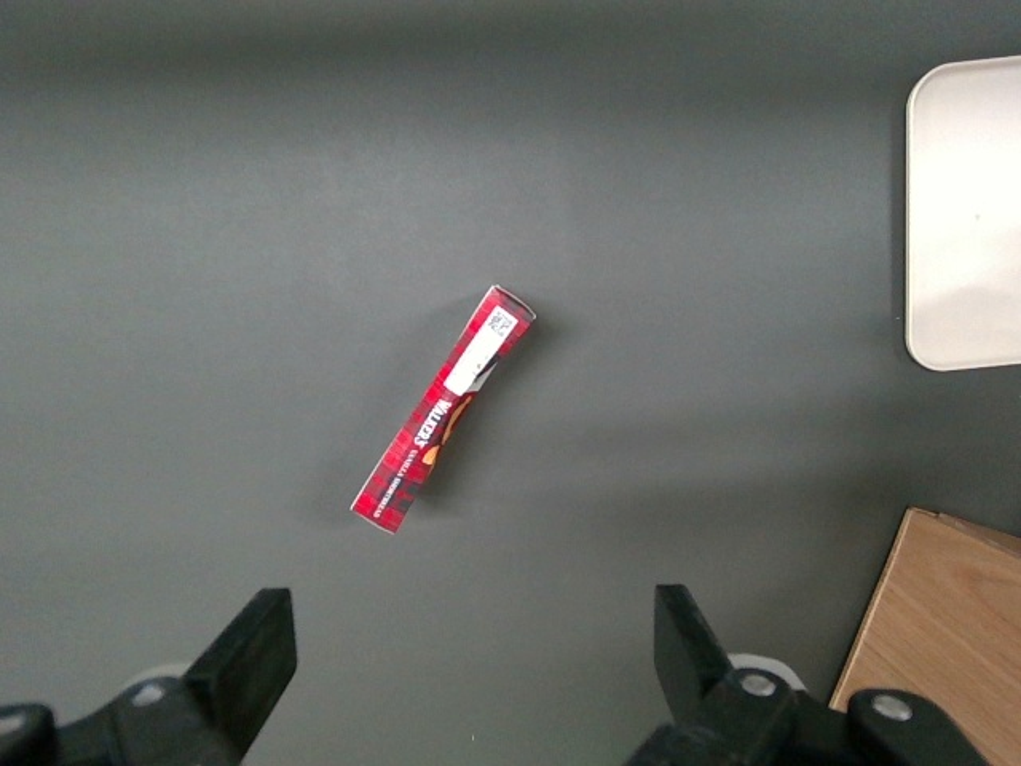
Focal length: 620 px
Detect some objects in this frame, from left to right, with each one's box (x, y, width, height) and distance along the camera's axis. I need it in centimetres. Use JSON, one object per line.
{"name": "red box", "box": [351, 286, 185, 247], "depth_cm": 47.2}
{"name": "wooden box", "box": [831, 509, 190, 257], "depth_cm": 51.7}
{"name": "white plastic tray", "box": [906, 56, 115, 314], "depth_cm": 54.8}

